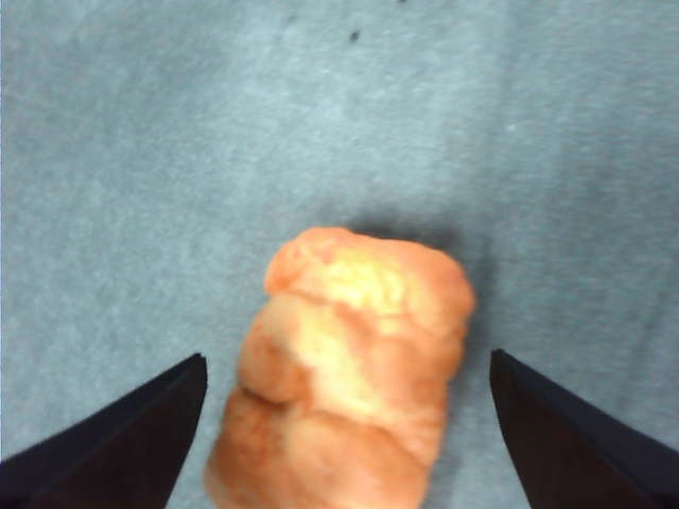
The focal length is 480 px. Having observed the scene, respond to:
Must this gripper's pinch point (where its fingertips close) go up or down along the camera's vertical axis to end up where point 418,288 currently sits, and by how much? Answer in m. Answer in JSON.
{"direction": "up", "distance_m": 0.021}

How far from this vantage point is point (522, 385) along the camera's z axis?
10.2 cm

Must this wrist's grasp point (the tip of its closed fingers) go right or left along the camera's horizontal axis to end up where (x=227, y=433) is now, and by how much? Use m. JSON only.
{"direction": "left", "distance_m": 0.030}

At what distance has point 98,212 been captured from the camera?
0.166 m

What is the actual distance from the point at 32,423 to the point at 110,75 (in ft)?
0.403

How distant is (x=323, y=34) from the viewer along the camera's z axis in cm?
17.2

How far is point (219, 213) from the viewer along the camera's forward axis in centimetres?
16.3

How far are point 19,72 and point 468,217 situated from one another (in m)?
0.173

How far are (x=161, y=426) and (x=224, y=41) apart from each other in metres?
0.136

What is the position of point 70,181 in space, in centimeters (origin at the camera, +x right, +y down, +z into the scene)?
(-9.7, -2.5, 16.9)

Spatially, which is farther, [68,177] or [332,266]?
[68,177]

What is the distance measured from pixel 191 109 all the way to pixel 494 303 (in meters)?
0.124

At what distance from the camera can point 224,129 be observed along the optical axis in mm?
168

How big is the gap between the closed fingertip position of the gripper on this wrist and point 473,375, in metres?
0.046

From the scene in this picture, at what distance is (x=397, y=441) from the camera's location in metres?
0.111

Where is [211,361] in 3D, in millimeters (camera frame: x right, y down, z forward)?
(-44, 35, 154)

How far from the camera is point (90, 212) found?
16.6 cm

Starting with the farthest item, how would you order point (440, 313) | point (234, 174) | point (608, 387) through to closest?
1. point (234, 174)
2. point (608, 387)
3. point (440, 313)

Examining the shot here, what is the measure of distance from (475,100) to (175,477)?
0.142 meters

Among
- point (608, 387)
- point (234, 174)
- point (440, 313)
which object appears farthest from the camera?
point (234, 174)

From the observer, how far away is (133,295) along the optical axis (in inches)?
6.29

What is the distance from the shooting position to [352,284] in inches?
4.70

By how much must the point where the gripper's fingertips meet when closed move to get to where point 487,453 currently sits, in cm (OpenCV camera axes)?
(4.1, 3.0, 2.0)

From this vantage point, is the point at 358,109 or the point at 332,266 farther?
the point at 358,109

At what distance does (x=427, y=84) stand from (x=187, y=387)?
0.123m

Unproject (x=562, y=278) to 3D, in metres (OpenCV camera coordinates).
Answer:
(0.067, 0.008, 0.151)
